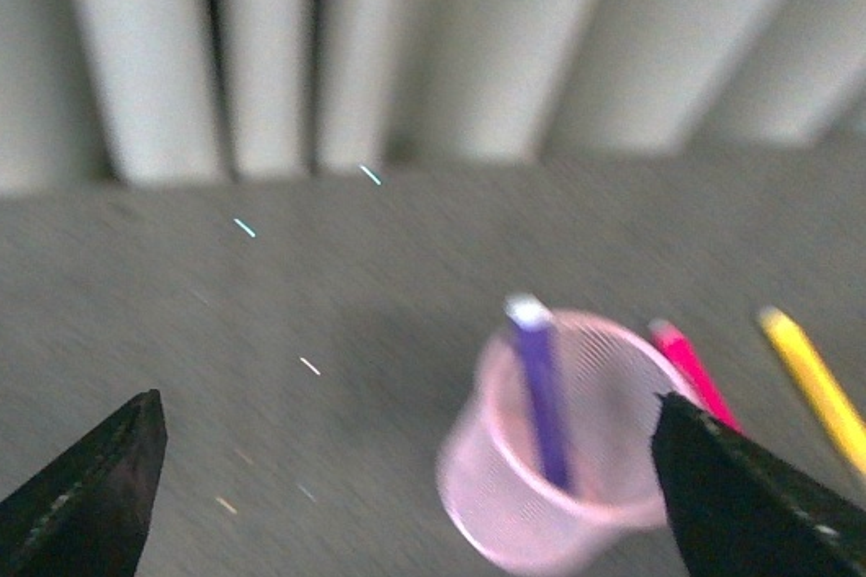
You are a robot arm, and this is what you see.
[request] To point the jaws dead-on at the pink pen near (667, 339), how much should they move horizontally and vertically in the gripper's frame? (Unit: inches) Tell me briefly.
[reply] Go 7.6 inches to the right and 6.4 inches down.
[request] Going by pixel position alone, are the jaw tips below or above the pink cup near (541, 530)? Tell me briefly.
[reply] The jaw tips appear above the pink cup near (541, 530) in the frame.
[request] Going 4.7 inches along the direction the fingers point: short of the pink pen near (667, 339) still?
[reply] yes
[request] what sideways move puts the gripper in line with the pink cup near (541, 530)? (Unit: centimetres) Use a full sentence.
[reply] Centering the tool tip on the pink cup near (541, 530) calls for a sideways translation of 7.1 centimetres to the right.
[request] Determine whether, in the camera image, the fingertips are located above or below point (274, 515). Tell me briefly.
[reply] In the camera image, the fingertips are above point (274, 515).
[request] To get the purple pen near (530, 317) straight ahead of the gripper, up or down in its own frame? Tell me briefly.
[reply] Move down.
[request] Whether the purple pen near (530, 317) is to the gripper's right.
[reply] yes
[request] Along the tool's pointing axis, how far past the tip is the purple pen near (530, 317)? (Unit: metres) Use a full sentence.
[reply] Measured along the approach axis, the fingertips are short of the purple pen near (530, 317) by 0.138 metres.
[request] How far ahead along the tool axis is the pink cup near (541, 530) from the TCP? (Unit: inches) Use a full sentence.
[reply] In the gripper's forward direction, the gap from the tips to the pink cup near (541, 530) measures 3.8 inches.
